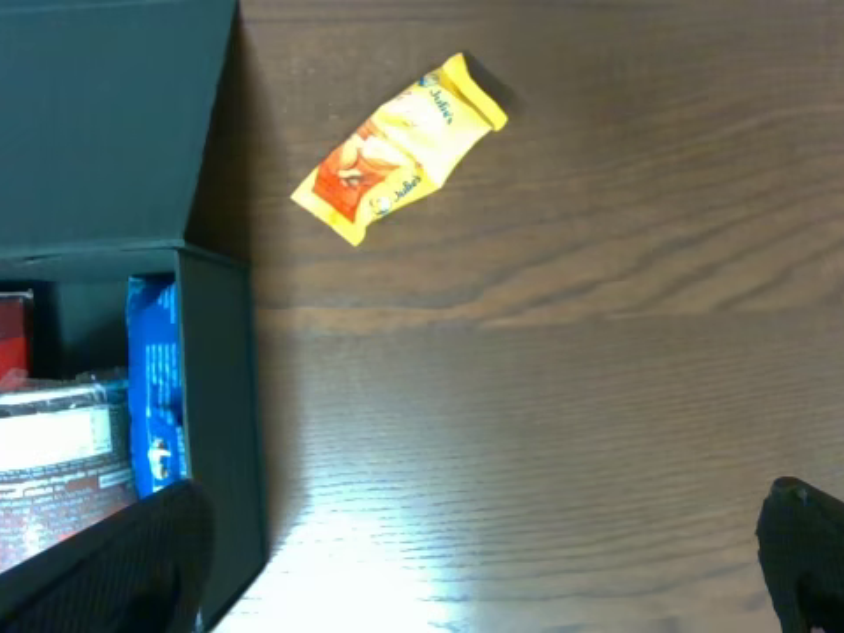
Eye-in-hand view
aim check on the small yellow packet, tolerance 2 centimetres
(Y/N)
N
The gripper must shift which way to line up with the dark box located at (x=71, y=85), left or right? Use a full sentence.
To center on the dark box, the arm must translate left.
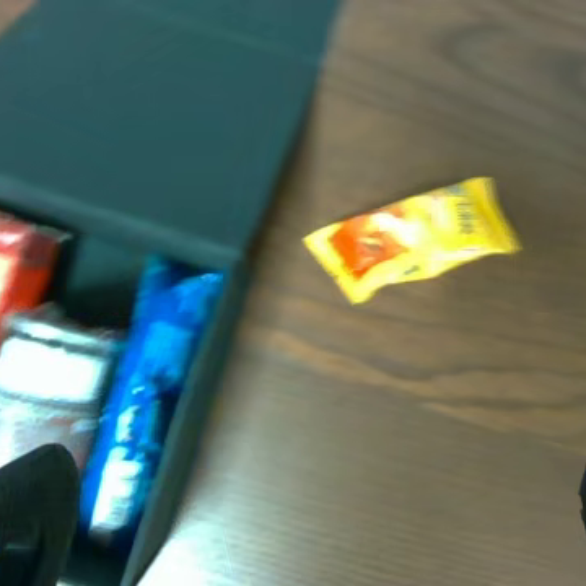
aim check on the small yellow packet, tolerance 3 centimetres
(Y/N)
N
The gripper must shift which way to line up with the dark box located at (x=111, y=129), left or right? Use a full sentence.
To center on the dark box, the arm must translate left.
